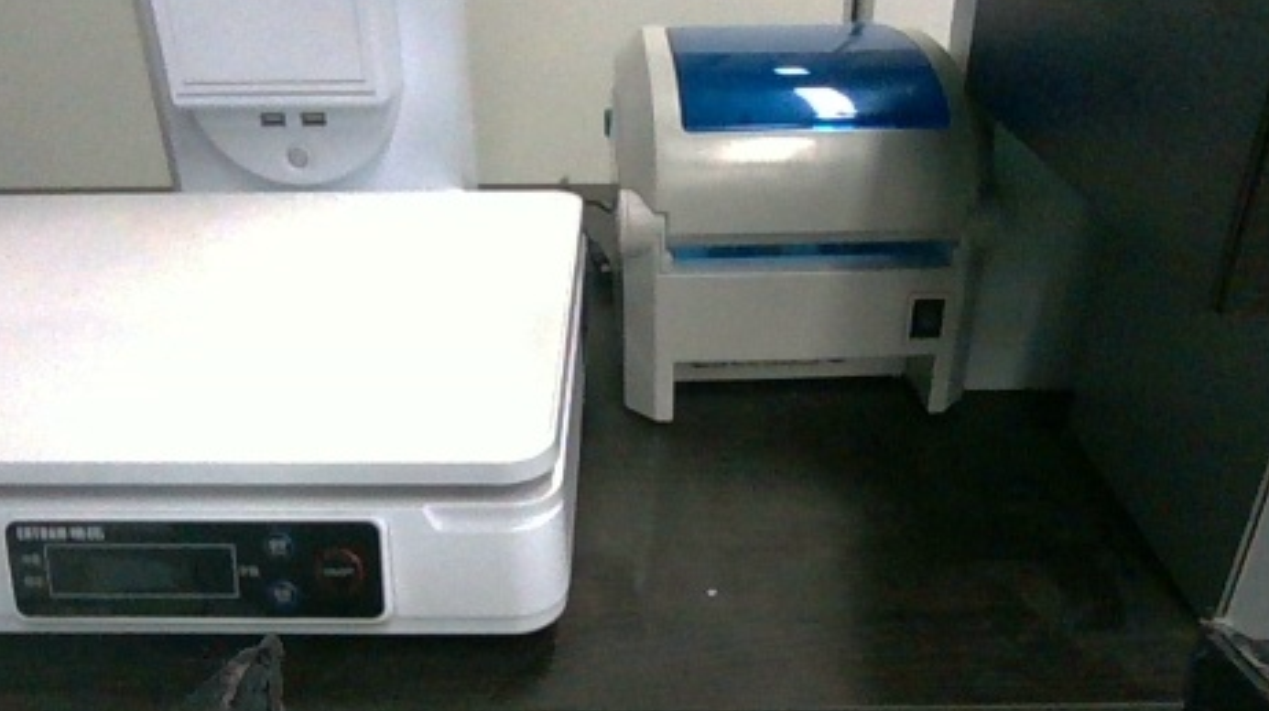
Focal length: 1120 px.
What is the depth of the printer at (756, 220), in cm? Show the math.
Actual size ~ 16.2 cm
Endpoints: (619, 224), (973, 214)
Size in pixels = sqrt((973 - 619)**2 + (224 - 214)**2) = 354 px
Depth = focal length * actual size / size in pixels = 1120 * 16.2 / 354 = 51.3 cm
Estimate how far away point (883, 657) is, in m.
0.421
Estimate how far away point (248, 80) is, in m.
0.622
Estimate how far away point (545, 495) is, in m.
0.388
